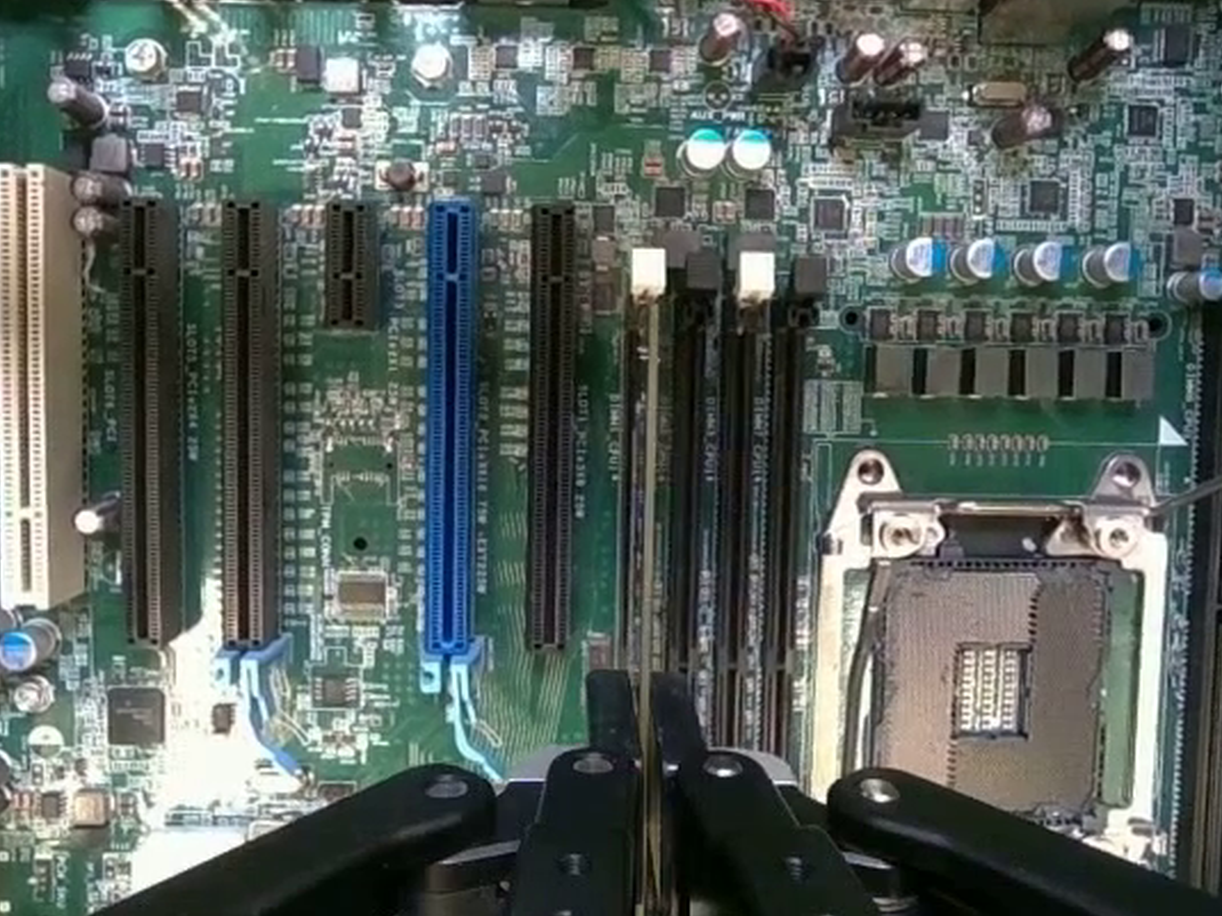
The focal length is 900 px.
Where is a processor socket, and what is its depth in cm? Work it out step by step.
Pixel: (994, 668)
Edges: (815, 644), (1162, 657)
Apparent size = √((1162 - 815)² + (657 - 644)²) = 347 px
True size ≈ 7.7 cm
Distance from the camera = focal length × true size / apparent size = 900 × 7.7 / 347 = 20.0 cm
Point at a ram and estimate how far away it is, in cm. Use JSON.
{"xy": [642, 485], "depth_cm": 18.9}
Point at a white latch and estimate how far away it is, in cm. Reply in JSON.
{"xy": [647, 270], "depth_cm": 17.0}
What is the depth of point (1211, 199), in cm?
19.0
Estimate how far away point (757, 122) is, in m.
0.19
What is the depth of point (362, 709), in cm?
19.1
